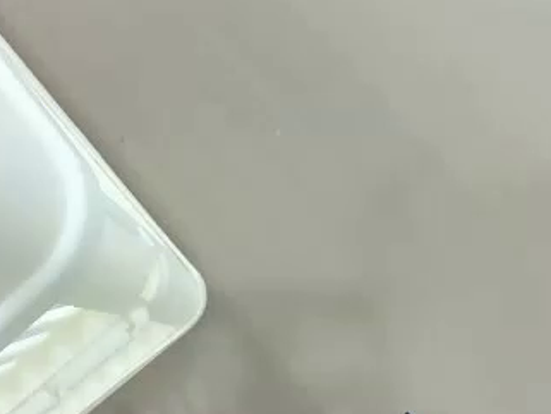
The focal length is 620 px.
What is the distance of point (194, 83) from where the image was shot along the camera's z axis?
268 mm

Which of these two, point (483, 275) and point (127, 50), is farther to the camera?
point (127, 50)

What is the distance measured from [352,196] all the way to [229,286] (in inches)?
2.46

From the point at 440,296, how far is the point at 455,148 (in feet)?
0.207

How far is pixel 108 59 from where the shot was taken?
0.272 metres

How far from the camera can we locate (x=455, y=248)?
0.251 metres

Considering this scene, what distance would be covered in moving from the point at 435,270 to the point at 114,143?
14.6 centimetres

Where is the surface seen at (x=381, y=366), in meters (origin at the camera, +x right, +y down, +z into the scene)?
(0.043, 0.063, 0.241)

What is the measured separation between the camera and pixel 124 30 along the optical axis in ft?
0.904

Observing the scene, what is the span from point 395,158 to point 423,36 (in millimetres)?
61

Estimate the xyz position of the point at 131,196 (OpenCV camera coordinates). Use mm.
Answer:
(-59, -5, 254)

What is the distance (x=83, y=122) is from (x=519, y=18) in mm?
208

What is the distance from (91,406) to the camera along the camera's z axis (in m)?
0.224

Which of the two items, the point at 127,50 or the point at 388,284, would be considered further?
the point at 127,50

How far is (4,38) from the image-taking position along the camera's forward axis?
0.275 meters

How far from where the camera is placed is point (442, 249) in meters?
0.251

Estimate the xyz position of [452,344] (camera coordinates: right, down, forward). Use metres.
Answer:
(0.073, 0.054, 0.243)

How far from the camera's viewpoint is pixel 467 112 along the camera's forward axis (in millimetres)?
264

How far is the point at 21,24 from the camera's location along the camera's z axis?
27.8 centimetres

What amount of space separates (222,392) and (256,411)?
0.052ft
